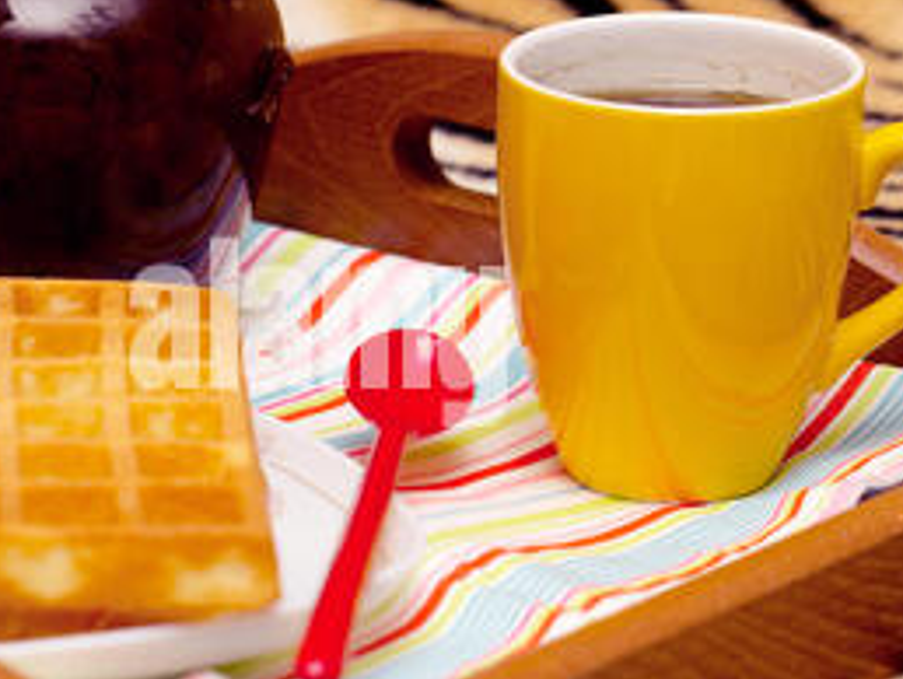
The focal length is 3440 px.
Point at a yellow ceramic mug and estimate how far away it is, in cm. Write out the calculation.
Location: (698, 239)
Endpoints: (663, 498), (729, 19)
Span in pixels = sqrt((729 - 663)^2 + (498 - 19)^2) = 484 px
Physical span ≈ 10.6 cm
Distance = focal length * physical span / span in pixels = 3440 * 10.6 / 484 = 75.3 cm
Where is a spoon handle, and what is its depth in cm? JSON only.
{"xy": [351, 568], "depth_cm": 69.8}
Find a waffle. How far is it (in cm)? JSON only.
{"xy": [19, 442], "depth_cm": 71.5}
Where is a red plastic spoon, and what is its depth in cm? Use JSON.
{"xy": [397, 411], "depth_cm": 78.6}
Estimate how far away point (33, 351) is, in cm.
75.7
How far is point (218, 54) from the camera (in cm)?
81.3
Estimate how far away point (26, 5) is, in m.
0.79
